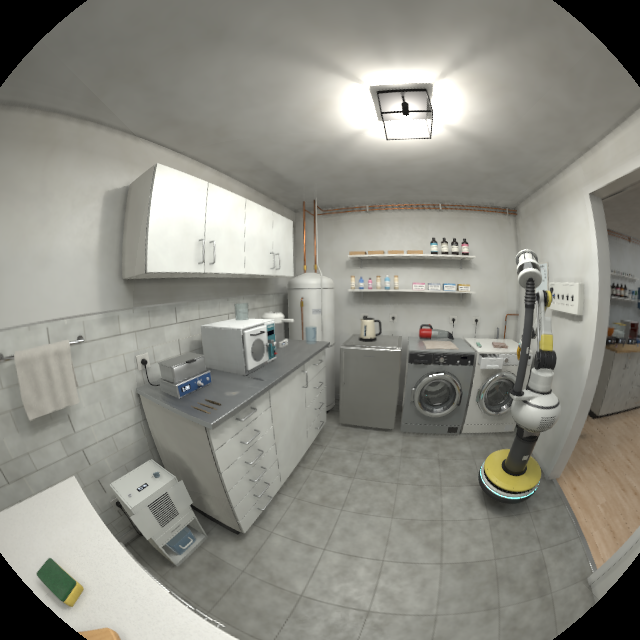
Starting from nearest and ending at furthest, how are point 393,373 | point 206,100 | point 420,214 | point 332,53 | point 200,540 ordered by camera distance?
point 332,53, point 206,100, point 200,540, point 393,373, point 420,214

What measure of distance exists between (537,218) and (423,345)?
1692 mm

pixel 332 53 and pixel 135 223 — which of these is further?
pixel 135 223

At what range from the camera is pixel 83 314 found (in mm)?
710

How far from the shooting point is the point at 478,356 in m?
1.732

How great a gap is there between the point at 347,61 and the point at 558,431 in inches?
100.57

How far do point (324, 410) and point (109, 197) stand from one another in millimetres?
2302

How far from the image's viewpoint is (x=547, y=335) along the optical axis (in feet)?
2.954

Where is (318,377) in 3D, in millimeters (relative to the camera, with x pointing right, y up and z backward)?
(-13, -482, -1958)

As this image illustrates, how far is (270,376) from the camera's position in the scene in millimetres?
1277

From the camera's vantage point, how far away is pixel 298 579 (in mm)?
678

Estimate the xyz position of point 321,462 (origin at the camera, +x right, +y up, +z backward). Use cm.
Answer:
(1.2, -115.6, -169.9)

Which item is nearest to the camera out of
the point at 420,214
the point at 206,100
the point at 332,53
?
the point at 332,53

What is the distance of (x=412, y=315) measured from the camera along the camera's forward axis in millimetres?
2437

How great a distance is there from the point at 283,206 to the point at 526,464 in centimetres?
317.8

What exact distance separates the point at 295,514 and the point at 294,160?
2.399m

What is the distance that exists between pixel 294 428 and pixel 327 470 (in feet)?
1.584

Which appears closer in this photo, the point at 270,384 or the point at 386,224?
the point at 270,384

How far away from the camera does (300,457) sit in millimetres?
1631

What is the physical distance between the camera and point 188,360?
3.356 feet

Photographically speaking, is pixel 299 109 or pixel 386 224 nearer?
pixel 299 109

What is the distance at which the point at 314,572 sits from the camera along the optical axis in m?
0.726

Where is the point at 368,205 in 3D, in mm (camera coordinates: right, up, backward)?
(543, 1282, -2424)
